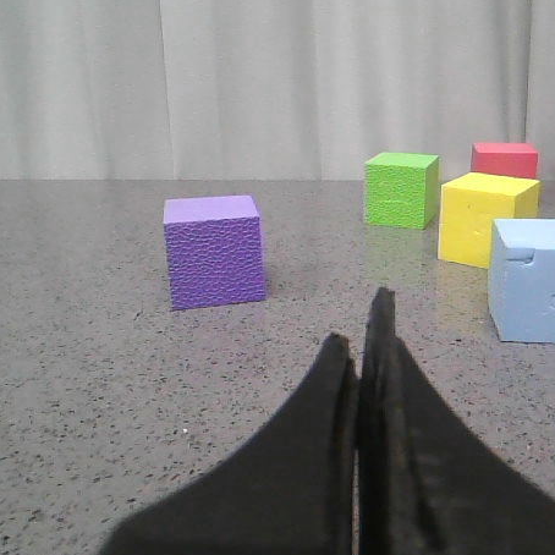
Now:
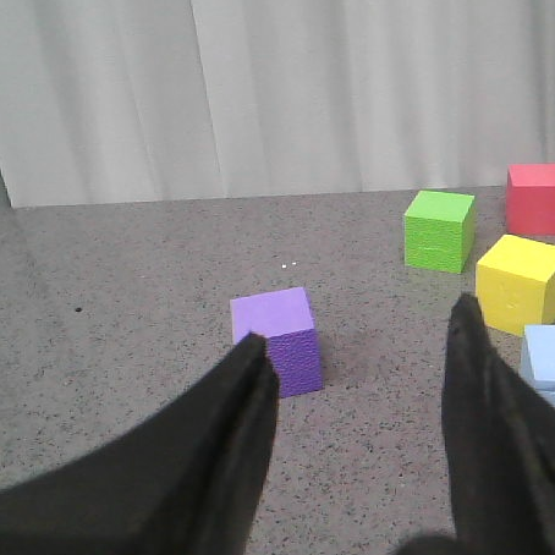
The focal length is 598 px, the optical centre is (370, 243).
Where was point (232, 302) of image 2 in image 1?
[168, 204]
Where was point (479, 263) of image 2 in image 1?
[444, 186]
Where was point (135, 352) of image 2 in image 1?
[48, 273]
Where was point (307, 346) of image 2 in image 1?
[249, 239]
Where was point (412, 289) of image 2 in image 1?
[371, 237]
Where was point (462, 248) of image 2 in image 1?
[425, 200]
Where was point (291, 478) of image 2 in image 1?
[219, 362]
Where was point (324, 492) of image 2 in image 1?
[257, 373]
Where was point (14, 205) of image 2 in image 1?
out of view
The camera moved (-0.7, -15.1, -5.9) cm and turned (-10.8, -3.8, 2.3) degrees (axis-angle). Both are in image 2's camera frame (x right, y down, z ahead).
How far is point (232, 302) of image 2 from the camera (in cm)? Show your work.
Match in image 1: (168, 204)
Lens distortion: small
With the camera's turn undone = (168, 204) rotated by (10.8, 3.8, -2.3) degrees = (203, 98)
Shift in y = 98 - 302 = -204 px
Pixels from centre = 98 - 243 = -145 px
Depth = (focal length * move down - pixels from centre * move ahead) / shift = (598 * (-15.1) - (-145) * (-5.9)) / (-204) = (-9029.8 - 855.5) / (-204) = -9885.3 / (-204) = 48.5 cm
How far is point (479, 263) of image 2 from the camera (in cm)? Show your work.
Match in image 1: (444, 186)
Lens distortion: small
With the camera's turn undone = (444, 186) rotated by (10.8, 3.8, -2.3) degrees = (484, 64)
Shift in y = 64 - 263 = -199 px
Pixels from centre = 64 - 243 = -179 px
Depth = (focal length * move down - pixels from centre * move ahead) / shift = (598 * (-15.1) - (-179) * (-5.9)) / (-199) = (-9029.8 - 1056.1) / (-199) = -10085.9 / (-199) = 50.7 cm
